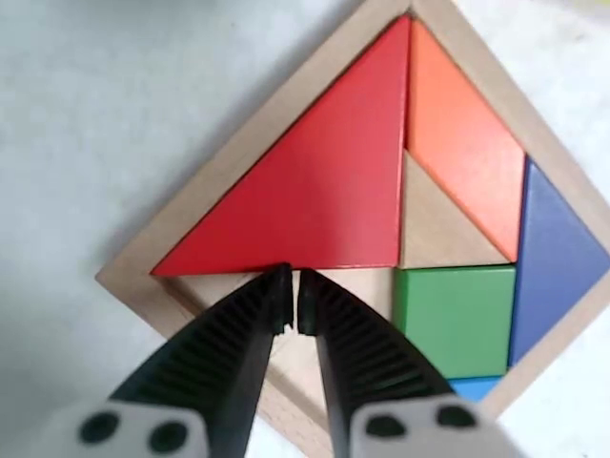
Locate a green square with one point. [457, 321]
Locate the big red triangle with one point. [315, 190]
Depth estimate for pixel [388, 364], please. Approx. 0.090 m.
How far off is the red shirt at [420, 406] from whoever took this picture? Red shirt not found.
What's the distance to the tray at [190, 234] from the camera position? Approx. 0.117 m.
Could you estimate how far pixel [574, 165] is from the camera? Approx. 0.128 m.
